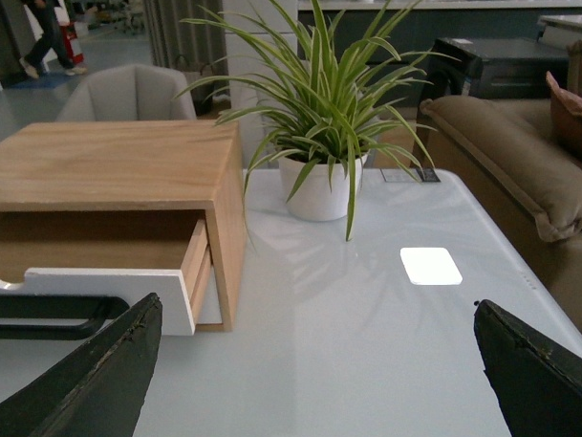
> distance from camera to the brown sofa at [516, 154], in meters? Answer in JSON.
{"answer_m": 1.19}
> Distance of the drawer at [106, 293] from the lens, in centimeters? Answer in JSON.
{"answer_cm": 33}
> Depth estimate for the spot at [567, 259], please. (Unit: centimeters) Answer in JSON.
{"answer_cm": 98}
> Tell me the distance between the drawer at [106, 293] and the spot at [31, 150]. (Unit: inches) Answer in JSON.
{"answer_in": 13}
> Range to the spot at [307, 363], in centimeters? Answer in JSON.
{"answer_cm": 48}
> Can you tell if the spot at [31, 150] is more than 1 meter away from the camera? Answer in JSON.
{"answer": false}
